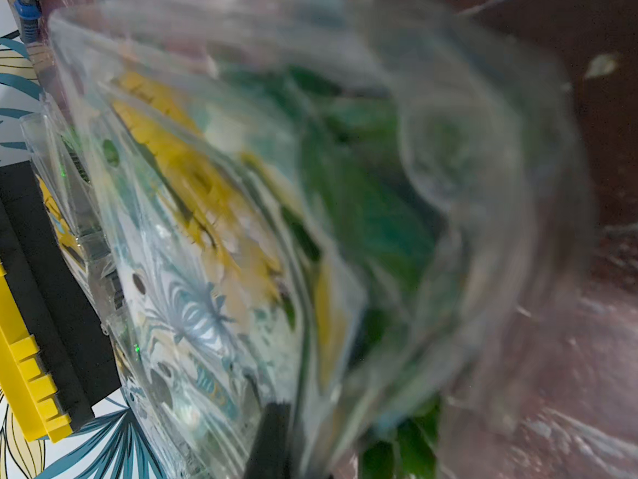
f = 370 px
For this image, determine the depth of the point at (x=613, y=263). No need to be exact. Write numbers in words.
four inches
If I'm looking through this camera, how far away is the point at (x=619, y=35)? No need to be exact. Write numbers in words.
three inches
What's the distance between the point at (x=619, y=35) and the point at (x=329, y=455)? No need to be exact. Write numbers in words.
four inches
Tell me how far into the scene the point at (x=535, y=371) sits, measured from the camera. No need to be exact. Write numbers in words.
four inches
